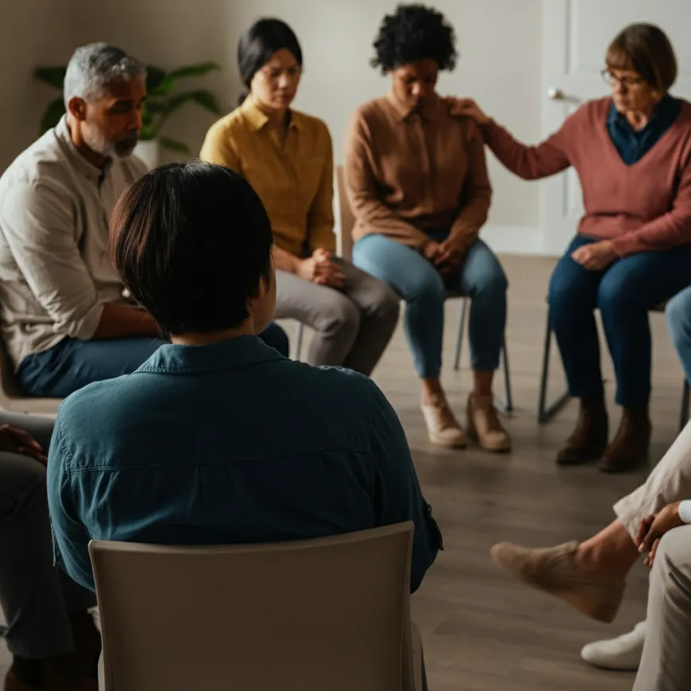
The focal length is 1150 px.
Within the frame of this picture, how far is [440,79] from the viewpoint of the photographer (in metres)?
5.98

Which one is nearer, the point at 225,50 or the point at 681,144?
the point at 681,144

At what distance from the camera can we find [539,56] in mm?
5734

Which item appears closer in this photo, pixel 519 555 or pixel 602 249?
pixel 519 555

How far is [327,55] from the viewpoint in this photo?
609 cm

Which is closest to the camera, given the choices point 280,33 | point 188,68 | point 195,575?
point 195,575

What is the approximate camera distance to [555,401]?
3850mm

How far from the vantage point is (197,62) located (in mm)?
6390

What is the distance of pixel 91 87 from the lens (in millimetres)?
2709

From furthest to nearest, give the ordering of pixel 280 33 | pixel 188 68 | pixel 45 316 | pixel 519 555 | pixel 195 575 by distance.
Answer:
pixel 188 68, pixel 280 33, pixel 45 316, pixel 519 555, pixel 195 575

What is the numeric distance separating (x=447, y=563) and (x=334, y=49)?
12.8 feet

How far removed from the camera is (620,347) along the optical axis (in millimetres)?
3363

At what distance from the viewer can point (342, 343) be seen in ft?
11.0

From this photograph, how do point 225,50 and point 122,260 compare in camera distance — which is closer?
point 122,260

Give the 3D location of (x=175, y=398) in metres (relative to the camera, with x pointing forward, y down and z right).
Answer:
(1.33, 0.06, -0.20)

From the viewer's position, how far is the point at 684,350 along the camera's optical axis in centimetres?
319

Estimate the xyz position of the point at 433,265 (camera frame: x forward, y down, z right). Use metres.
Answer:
(3.61, -0.25, 0.28)

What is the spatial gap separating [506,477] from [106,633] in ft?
6.83

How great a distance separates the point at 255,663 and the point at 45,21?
5.63 metres

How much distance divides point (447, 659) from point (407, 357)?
2099mm

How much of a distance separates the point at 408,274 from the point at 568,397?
797 mm

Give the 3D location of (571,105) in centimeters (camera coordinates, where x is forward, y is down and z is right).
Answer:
(561, -117, 110)

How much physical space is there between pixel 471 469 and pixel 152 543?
2.11 m
